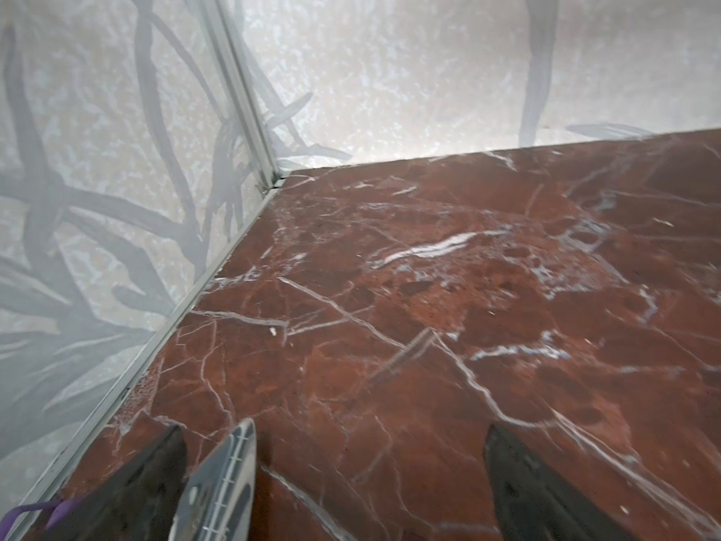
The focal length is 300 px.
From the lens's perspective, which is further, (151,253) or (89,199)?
(151,253)

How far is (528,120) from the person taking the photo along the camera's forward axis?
16.19 inches

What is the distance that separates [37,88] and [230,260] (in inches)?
8.04

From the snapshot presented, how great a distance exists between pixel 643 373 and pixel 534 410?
6.4 cm

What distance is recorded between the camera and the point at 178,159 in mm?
361

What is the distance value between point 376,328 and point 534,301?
0.113m

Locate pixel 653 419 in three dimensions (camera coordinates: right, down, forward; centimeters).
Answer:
(14.6, 7.0, 16.6)

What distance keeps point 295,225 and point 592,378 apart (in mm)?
293

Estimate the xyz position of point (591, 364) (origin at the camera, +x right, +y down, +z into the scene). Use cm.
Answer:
(13.4, 5.1, 19.0)

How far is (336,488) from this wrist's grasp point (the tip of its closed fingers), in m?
0.087

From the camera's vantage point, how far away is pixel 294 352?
0.225 metres

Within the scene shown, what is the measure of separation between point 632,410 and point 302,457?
177 mm

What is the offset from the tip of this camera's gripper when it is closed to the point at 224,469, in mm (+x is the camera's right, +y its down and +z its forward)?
(-63, 48, 61)

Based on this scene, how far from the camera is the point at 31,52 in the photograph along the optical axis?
22.2 centimetres

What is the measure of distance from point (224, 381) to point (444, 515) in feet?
0.521

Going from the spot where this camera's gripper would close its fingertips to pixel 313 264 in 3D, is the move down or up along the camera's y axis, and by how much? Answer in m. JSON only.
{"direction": "up", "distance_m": 0.056}

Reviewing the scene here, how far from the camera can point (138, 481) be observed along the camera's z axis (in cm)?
6.9

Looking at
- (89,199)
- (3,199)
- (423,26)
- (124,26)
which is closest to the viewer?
(3,199)

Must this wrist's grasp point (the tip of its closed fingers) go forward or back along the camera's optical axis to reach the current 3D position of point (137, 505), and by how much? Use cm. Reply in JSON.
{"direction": "back", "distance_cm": 2.5}

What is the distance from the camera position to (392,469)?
163mm

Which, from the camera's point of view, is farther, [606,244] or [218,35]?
[218,35]

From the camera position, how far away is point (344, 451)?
0.566 feet

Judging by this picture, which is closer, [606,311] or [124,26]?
[606,311]

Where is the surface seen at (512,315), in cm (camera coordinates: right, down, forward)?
(10.4, 2.9, 22.2)

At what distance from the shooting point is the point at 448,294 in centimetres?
24.5

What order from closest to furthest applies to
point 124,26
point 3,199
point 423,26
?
point 3,199, point 124,26, point 423,26

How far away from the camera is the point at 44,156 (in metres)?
0.232
